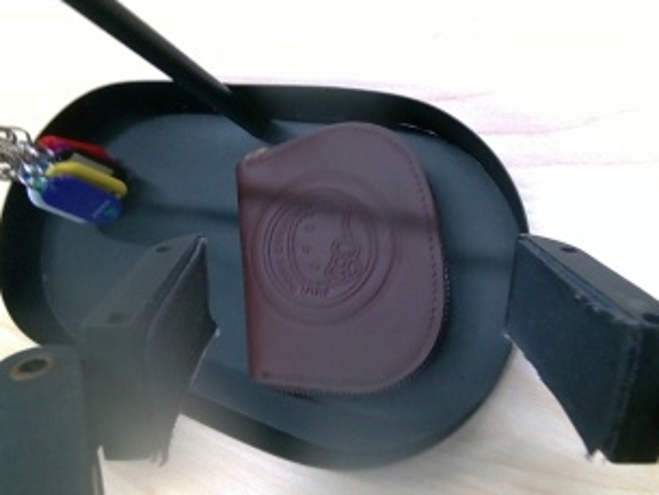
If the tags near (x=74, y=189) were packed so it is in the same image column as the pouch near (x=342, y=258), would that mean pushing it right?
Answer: Yes
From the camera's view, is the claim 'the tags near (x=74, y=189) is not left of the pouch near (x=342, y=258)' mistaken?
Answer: Yes
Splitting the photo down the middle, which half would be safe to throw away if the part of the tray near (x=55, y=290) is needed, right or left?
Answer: Right
